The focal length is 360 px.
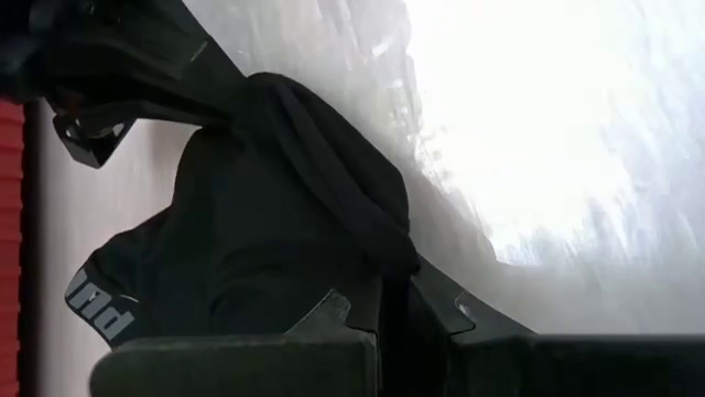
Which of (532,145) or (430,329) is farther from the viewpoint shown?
(532,145)

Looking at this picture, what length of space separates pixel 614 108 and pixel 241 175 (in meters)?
0.14

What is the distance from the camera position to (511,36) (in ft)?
0.41

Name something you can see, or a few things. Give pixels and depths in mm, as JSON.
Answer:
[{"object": "small black soft garment", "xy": [277, 243], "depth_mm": 148}]

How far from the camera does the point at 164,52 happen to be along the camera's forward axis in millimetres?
147

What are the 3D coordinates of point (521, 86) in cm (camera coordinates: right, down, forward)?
(5.6, -3.9, 11.9)

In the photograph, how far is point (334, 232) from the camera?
0.14 m

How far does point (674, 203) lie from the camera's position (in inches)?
3.70

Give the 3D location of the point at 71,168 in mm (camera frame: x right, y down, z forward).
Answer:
(-269, -32, 333)

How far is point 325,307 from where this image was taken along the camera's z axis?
0.07 meters

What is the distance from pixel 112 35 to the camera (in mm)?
138

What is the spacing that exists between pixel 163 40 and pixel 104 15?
21 millimetres

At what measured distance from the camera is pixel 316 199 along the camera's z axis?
0.14 m

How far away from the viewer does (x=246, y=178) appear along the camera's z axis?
0.529ft

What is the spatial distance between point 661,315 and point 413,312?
0.229 ft

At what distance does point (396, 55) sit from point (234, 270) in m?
0.12

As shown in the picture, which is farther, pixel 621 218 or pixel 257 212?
pixel 257 212

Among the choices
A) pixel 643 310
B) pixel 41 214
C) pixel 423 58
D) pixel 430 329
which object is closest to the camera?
pixel 430 329
